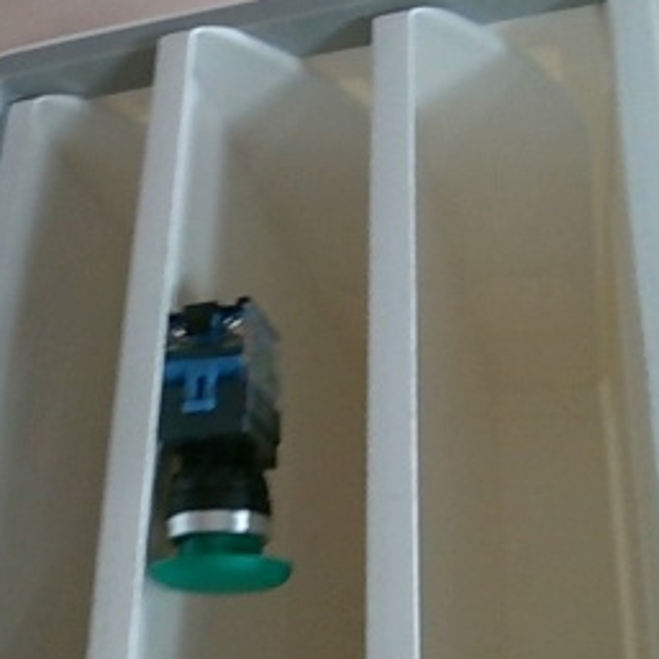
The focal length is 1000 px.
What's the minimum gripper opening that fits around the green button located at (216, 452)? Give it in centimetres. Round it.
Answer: I'd put it at 3 cm.
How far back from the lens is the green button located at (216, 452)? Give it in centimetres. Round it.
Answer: I'd estimate 27 cm.
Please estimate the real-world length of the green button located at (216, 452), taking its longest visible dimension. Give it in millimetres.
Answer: It measures roughly 80 mm.
